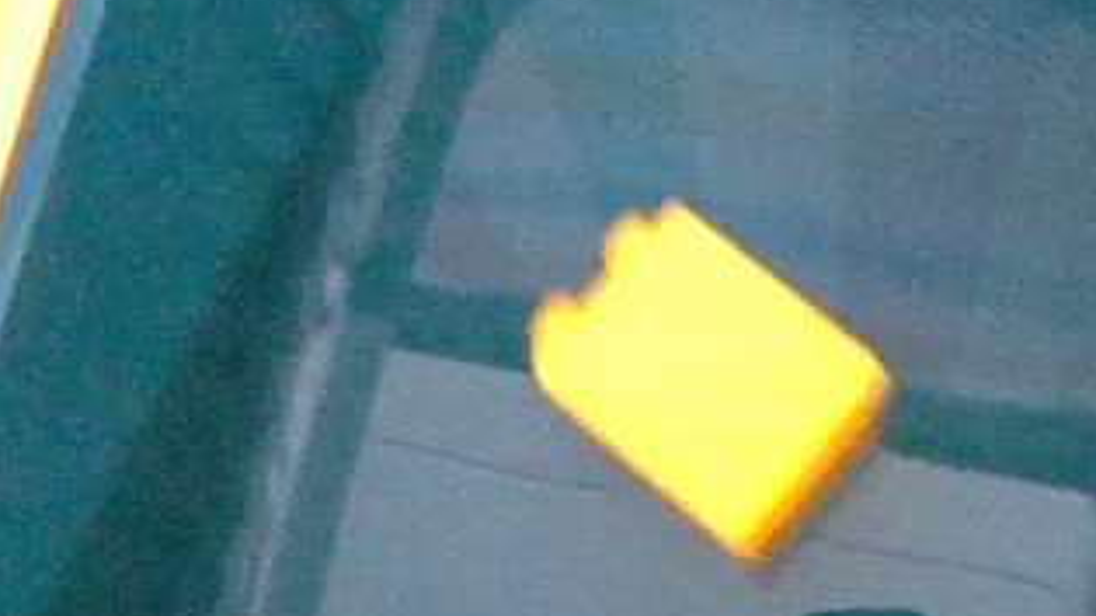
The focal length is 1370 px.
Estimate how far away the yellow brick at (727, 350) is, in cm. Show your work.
Actual size: about 3.3 cm
Edge pixels: (630, 466), (785, 283)
Size in pixels = sqrt((785 - 630)^2 + (466 - 283)^2) = 240 px
Depth = focal length * actual size / size in pixels = 1370 * 3.3 / 240 = 18.8 cm
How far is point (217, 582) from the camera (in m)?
0.22
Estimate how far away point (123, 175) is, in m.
0.18
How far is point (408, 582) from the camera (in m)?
0.22
